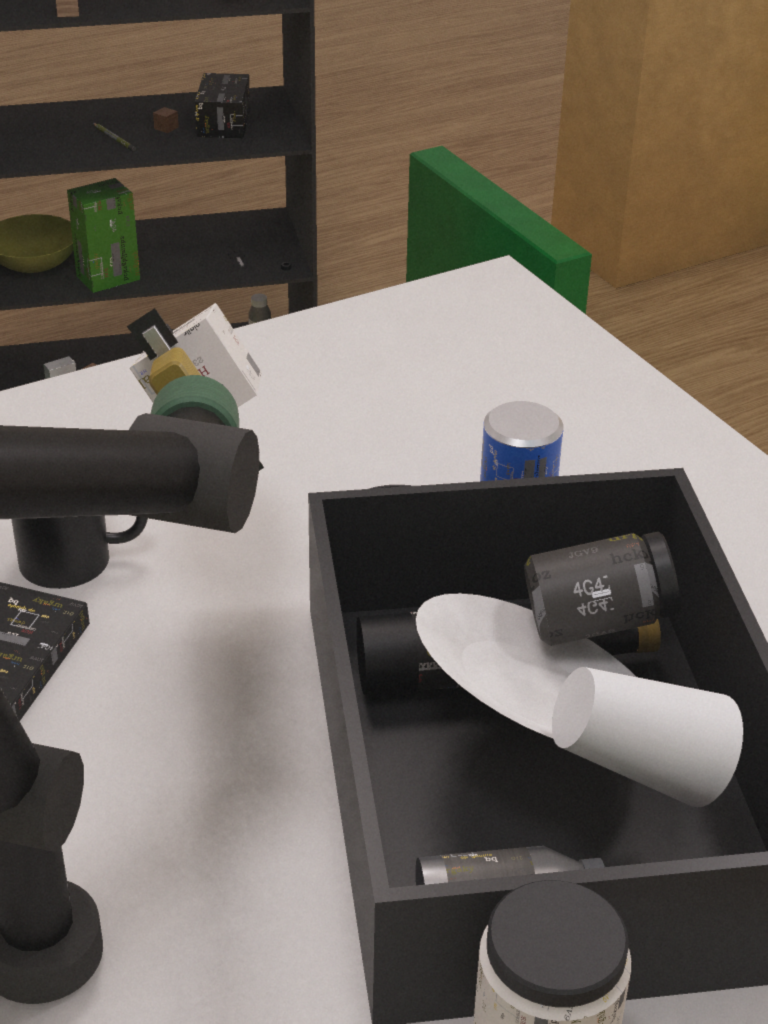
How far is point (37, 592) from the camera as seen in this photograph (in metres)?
1.291

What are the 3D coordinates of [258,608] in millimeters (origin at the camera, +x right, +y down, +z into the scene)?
(-103, 79, 1315)

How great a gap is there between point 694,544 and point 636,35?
1.976 metres

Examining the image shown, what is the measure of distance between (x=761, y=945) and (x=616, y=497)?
39.5 cm

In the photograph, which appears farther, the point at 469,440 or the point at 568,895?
the point at 469,440

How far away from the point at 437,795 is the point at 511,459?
300 mm

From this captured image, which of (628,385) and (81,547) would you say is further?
(628,385)

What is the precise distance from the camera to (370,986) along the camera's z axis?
993 mm

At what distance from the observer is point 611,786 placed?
1160mm

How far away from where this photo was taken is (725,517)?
1.423 m

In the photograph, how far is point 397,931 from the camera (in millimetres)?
946

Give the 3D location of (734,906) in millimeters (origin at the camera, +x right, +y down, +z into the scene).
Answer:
(213, 240, 975)

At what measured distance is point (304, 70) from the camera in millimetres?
2619

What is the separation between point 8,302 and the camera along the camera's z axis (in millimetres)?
2703

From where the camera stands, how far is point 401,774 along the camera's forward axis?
116.6cm

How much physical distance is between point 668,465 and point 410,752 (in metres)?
0.446

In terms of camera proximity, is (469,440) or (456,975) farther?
(469,440)
